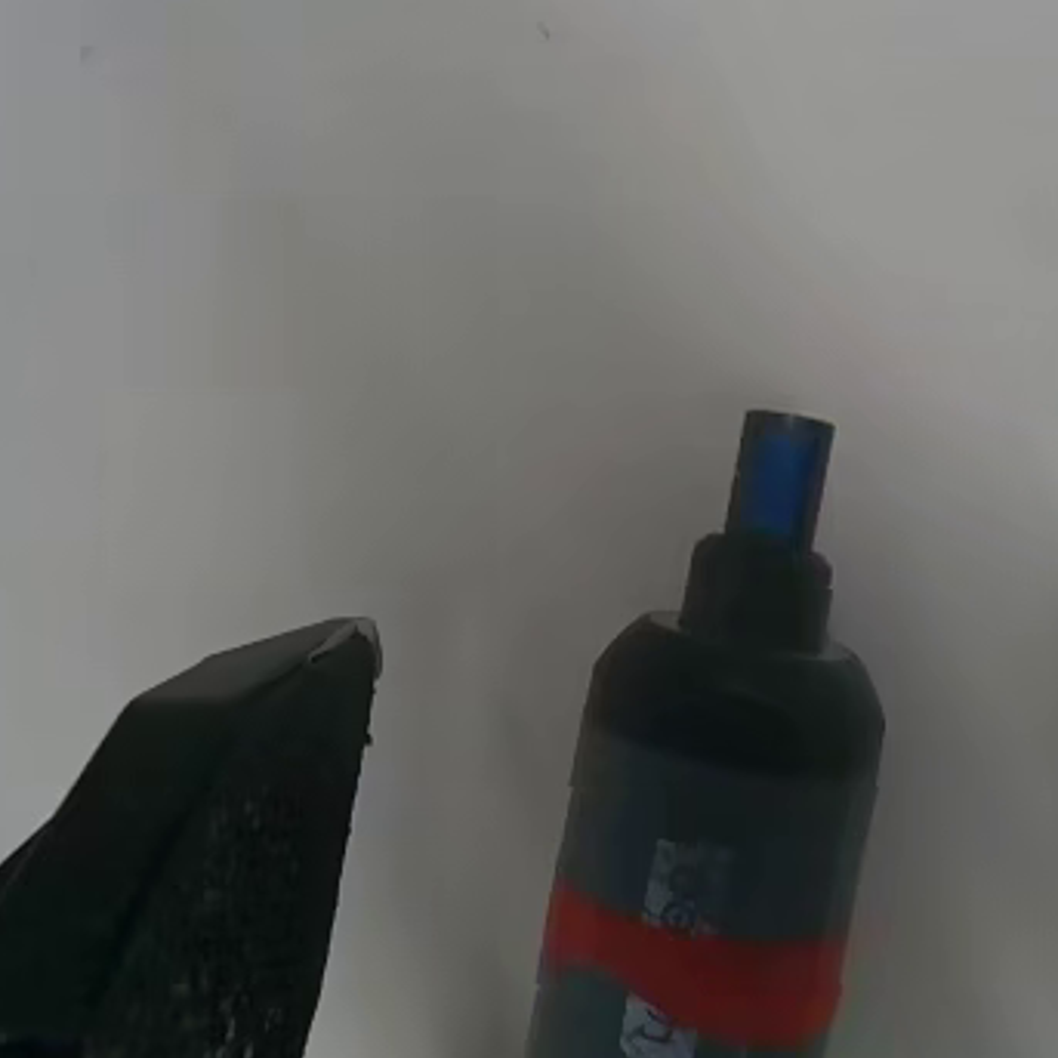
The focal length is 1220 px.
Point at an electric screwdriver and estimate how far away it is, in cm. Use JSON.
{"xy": [698, 973], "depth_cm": 12.0}
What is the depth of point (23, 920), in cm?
6.0
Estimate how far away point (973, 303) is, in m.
0.141
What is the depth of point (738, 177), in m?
0.144
